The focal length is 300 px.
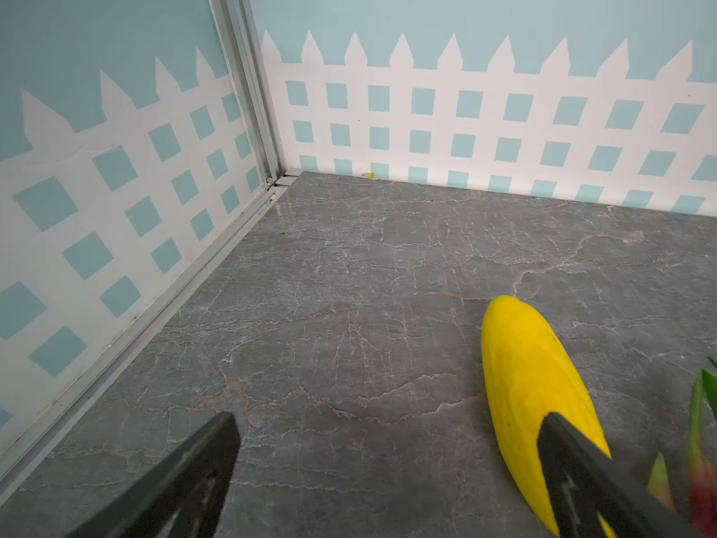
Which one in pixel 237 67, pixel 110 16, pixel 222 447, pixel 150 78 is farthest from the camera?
pixel 237 67

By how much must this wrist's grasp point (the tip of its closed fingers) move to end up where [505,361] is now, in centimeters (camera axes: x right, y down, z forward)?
(8.0, 0.2, 7.7)

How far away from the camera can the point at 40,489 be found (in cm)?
19.2

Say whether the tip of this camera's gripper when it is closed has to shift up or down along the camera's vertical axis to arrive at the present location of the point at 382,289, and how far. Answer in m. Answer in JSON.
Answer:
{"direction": "up", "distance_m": 0.031}

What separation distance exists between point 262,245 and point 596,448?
1.048 ft

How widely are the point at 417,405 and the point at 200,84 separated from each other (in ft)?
1.32

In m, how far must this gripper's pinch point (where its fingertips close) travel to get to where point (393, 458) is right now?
0.11

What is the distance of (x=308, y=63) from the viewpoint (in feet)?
1.31

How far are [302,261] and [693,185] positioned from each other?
49.5cm

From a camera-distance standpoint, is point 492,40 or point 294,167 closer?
point 492,40

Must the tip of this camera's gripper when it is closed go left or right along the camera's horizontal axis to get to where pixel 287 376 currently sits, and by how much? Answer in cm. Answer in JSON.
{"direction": "left", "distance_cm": 5.8}

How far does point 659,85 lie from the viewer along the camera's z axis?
30.0 centimetres

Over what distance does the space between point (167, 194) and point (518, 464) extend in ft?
1.29

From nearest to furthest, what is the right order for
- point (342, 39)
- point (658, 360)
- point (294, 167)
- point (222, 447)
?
point (222, 447), point (658, 360), point (342, 39), point (294, 167)

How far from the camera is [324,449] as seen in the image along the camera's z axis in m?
0.19

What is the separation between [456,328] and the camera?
0.24 meters

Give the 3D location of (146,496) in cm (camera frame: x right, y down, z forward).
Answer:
(-4.3, 4.4, 6.7)

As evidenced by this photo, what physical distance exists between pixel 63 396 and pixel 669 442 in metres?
0.46

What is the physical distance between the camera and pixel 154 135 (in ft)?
1.07

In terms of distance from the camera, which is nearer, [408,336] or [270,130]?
[408,336]

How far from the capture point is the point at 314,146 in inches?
18.57

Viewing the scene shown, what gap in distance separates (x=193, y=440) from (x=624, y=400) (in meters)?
0.25

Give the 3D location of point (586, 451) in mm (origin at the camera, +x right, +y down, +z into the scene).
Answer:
(57, 43, 72)

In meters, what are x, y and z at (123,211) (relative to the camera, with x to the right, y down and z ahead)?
(-0.224, -0.052, 0.309)

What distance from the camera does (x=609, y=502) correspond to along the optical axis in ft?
0.20

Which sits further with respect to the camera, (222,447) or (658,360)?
(658,360)

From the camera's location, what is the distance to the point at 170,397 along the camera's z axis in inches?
8.82
